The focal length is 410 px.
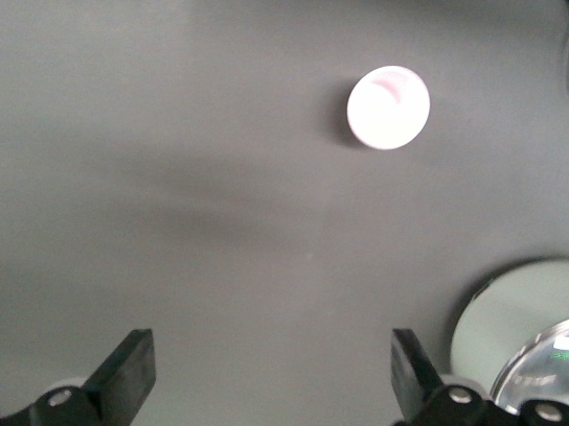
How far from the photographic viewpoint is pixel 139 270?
0.541 metres

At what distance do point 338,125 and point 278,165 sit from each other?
85 millimetres

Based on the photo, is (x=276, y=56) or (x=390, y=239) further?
(x=390, y=239)

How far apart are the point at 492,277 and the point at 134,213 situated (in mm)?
466

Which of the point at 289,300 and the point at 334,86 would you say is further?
the point at 289,300

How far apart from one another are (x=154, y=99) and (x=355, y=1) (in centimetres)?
25.3

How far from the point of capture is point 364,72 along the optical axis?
45.2 cm

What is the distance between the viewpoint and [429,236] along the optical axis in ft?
1.657

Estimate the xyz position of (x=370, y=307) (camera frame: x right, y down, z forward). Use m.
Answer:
(0.115, 0.125, 0.538)

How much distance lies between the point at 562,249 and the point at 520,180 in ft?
0.360

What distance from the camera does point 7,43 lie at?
46.5 cm

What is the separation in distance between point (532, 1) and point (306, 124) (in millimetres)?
276

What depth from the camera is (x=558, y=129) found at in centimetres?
45.8

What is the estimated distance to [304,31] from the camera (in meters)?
0.443

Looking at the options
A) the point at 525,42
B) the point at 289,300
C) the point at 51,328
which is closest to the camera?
the point at 525,42

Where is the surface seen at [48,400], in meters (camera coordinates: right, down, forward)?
(-0.062, 0.049, 0.108)

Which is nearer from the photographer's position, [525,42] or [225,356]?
[525,42]

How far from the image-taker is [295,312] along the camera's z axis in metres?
0.547

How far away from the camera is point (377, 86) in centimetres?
44.8

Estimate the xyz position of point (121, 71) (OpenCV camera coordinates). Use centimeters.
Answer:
(-18.9, -16.5, 46.6)

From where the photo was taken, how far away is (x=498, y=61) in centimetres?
44.0

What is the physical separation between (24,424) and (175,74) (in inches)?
16.60

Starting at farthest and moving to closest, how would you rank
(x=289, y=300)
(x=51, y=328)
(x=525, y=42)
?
(x=51, y=328), (x=289, y=300), (x=525, y=42)
